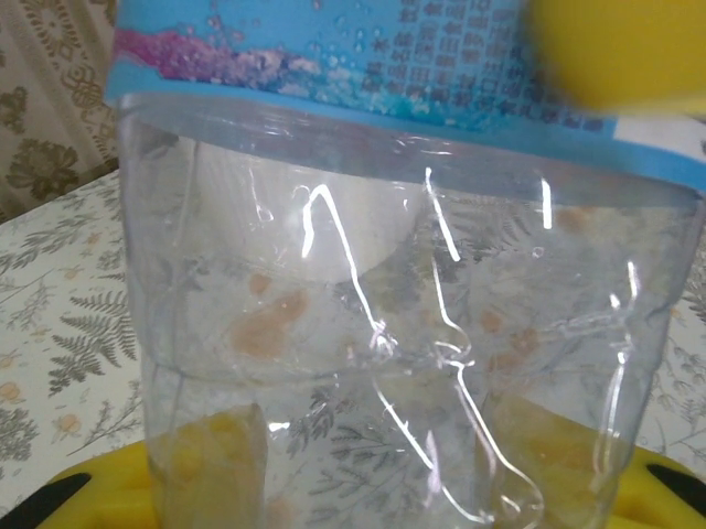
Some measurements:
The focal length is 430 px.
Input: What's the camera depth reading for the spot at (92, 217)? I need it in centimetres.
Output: 43.7 centimetres
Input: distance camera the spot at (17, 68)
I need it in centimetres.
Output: 37.6 centimetres
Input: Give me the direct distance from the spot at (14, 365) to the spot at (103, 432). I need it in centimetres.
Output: 10.0 centimetres
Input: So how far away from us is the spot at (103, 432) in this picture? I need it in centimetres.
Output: 32.1 centimetres
